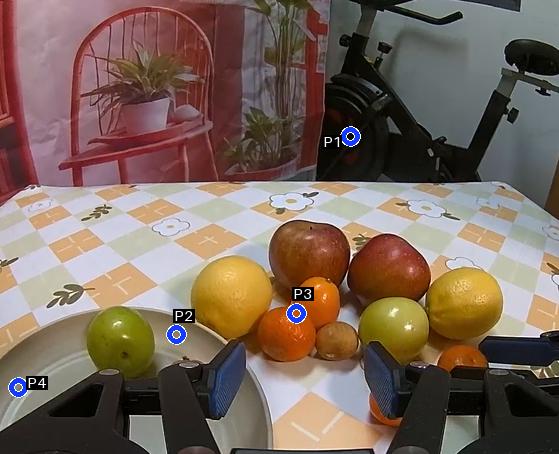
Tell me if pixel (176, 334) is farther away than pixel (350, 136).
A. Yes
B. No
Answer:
B. No
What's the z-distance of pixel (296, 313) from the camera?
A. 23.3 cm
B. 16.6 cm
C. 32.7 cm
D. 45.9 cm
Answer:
A. 23.3 cm
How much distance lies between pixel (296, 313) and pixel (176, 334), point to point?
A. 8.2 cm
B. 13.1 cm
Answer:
A. 8.2 cm
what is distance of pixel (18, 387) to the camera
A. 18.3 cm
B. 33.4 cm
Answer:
A. 18.3 cm
